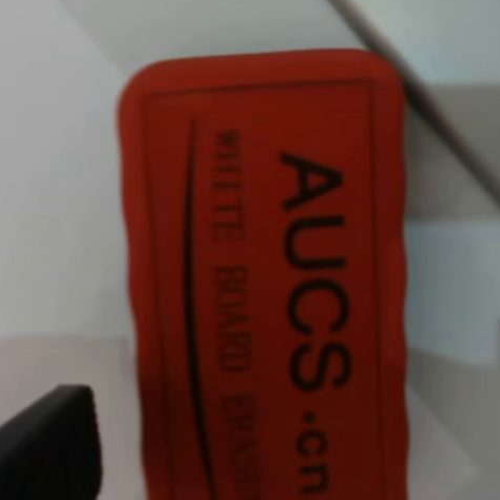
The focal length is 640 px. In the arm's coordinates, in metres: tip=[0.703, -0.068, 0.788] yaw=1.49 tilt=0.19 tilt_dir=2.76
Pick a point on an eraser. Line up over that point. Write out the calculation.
Eraser: at (267, 267)
Where the gripper would land: (326, 369)
Gap right in the image ≈ -0.013 m
Gap up in the image ≈ 0.022 m
Image right, in the arm's axes = (cos(yaw), sin(yaw)) = (cos(1.49), sin(1.49)) = (0.081, 0.997)
Image up, in the arm's axes = (-sin(yaw), cos(yaw)) = (-0.997, 0.081)
Move = gap right × image right + gap up × image up = -0.013 × (0.081, 0.997) + 0.022 × (-0.997, 0.081) = (-0.023, -0.011) m
Goal = tip + move = (0.703, -0.068) + (-0.023, -0.011) = (0.680, -0.079) m
Distance to move = √((-0.023)² + (-0.011)²) = 0.025 m
Lined up to begin with (within 0.02 m)? 0.025 ≥ 0.02, so no
